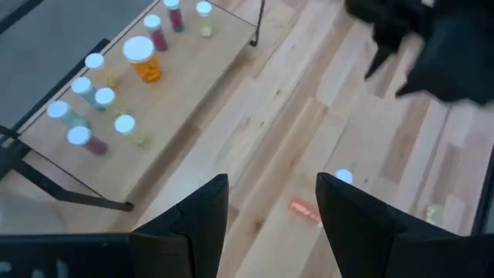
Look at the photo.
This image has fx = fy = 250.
The white round cap at (137,46) has a width of 46 millimeters.
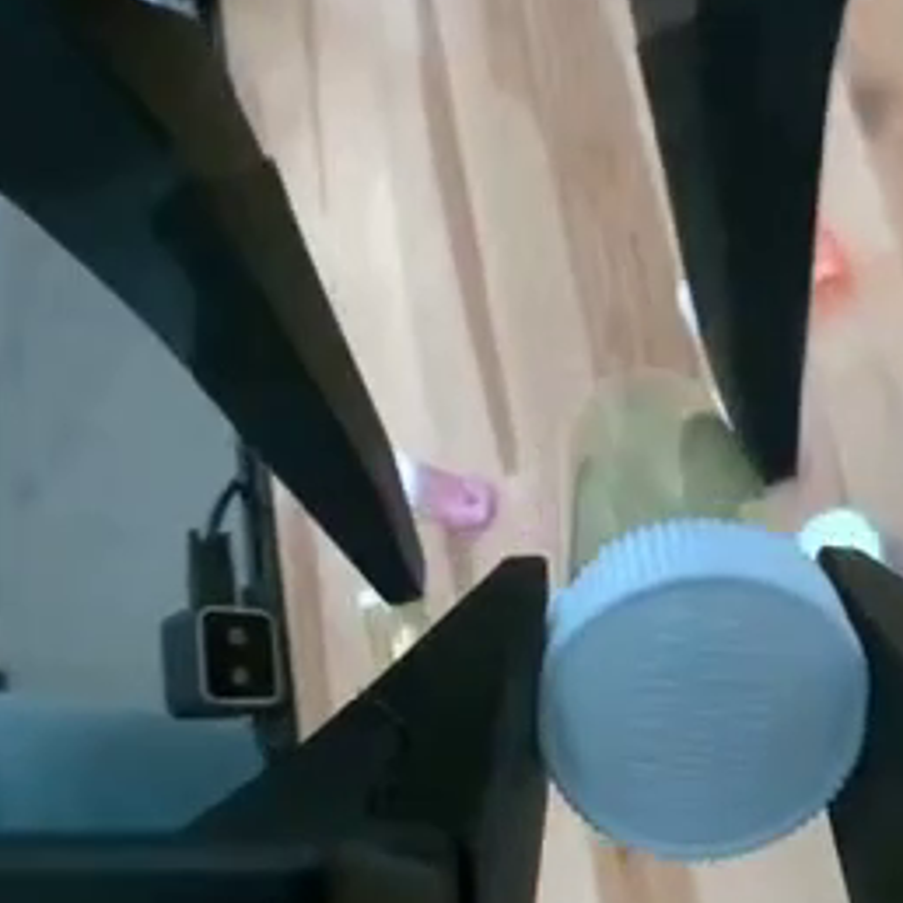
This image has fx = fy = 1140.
The white cap at (701,663) has a width of 24 millimeters.
